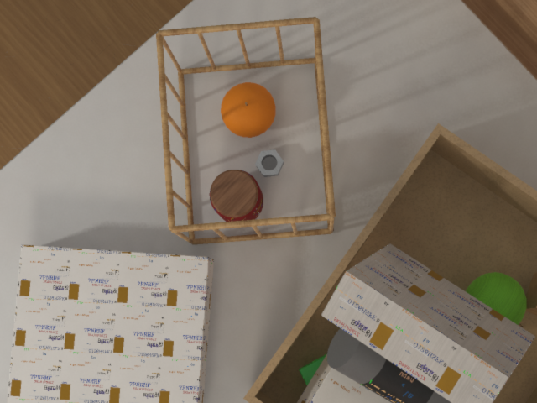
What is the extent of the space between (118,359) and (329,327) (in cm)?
27.0

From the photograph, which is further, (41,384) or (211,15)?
(211,15)

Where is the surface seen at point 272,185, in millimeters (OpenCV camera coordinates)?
(5, -20, 1453)

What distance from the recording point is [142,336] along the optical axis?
1.374 metres

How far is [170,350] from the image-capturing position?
4.498ft

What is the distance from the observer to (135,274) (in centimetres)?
138.3

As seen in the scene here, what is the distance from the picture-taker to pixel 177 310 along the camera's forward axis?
4.514 feet

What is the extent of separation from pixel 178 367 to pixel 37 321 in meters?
0.185

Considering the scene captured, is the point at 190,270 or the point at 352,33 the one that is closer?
the point at 190,270

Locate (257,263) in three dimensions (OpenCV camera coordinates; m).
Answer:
(-0.015, 0.080, 1.443)

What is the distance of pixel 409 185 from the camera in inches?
56.75

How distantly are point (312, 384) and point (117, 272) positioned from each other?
278 mm

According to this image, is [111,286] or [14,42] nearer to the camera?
[111,286]

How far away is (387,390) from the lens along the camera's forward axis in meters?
1.259

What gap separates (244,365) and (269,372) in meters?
0.126

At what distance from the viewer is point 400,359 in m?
1.193

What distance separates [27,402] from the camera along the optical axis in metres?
1.372
